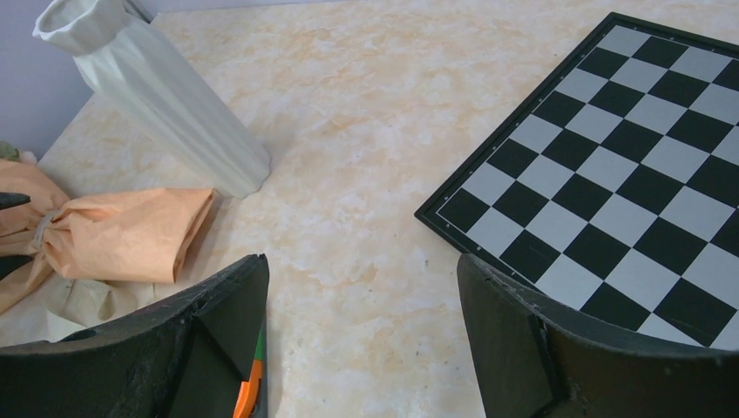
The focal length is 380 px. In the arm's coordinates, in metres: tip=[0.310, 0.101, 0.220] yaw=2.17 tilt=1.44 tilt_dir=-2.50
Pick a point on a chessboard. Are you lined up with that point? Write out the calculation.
Chessboard: at (588, 200)
Where the gripper would land if lowered vertically: (435, 362)
Gap right in the picture ~ 0.146 m
Gap up in the picture ~ 0.116 m
Picture right, in the arm's axes = (cos(yaw), sin(yaw)) = (cos(2.17), sin(2.17)) = (-0.564, 0.826)
Picture up, in the arm's axes = (-sin(yaw), cos(yaw)) = (-0.826, -0.564)
Move = gap right * picture right + gap up * picture up = 0.146 * (-0.564, 0.826) + 0.116 * (-0.826, -0.564) = (-0.178, 0.055) m
Target = tip + move = (0.310, 0.101) + (-0.178, 0.055) = (0.132, 0.156) m
Distance to move = sqrt((-0.178)**2 + 0.055**2) = 0.186 m
Lined up (within 0.02 m)? 0.186 >= 0.02, so no
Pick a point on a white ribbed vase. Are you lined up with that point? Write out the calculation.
White ribbed vase: at (137, 71)
Where the gripper would land if lowered vertically: (435, 362)
Gap right in the picture ~ -0.203 m
Gap up in the picture ~ 0.205 m
Picture right, in the arm's axes = (cos(yaw), sin(yaw)) = (cos(2.17), sin(2.17)) = (-0.564, 0.826)
Picture up, in the arm's axes = (-sin(yaw), cos(yaw)) = (-0.826, -0.564)
Move = gap right * picture right + gap up * picture up = -0.203 * (-0.564, 0.826) + 0.205 * (-0.826, -0.564) = (-0.055, -0.283) m
Target = tip + move = (0.310, 0.101) + (-0.055, -0.283) = (0.255, -0.182) m
Distance to move = sqrt((-0.055)**2 + (-0.283)**2) = 0.288 m
Lined up (within 0.02 m)? 0.288 >= 0.02, so no
